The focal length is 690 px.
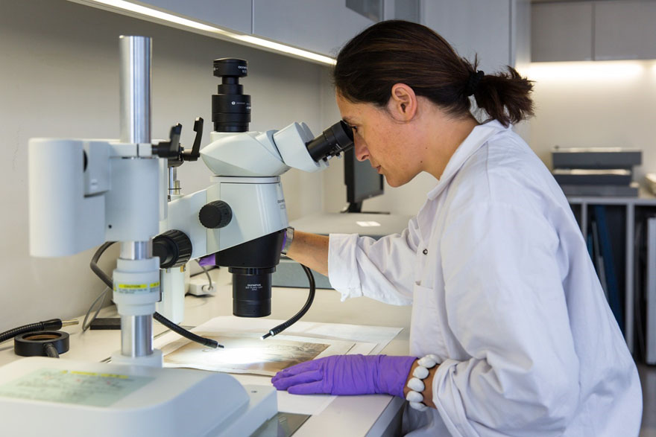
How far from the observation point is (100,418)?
69 cm

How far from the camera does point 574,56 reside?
4.13 m

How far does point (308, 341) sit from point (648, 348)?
2.67 meters

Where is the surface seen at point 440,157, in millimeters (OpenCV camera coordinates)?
(202, -110, 1229)

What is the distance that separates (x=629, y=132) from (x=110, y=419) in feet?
13.7

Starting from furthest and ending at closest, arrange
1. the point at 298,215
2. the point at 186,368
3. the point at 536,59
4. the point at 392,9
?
the point at 536,59, the point at 298,215, the point at 392,9, the point at 186,368

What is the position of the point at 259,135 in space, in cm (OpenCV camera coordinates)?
(-11, -14, 111)

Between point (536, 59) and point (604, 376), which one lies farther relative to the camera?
point (536, 59)

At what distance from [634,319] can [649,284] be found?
415mm

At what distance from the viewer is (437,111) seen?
1.19m

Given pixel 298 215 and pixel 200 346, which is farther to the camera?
pixel 298 215

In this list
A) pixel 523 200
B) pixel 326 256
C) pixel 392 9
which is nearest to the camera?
pixel 523 200

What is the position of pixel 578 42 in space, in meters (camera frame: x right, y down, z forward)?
(1.50, -1.06, 4.12)

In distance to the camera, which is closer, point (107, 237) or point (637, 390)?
point (107, 237)

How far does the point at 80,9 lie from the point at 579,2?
343 cm

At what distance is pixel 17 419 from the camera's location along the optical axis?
720 millimetres

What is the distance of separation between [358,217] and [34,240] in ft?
5.81

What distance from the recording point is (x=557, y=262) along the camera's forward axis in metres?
1.03

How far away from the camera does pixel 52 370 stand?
2.69 ft

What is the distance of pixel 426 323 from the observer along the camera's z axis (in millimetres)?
1119

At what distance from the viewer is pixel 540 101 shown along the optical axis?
4.34 m

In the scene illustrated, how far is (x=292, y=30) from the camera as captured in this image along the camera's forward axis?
1497mm

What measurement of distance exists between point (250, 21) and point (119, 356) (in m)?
0.74
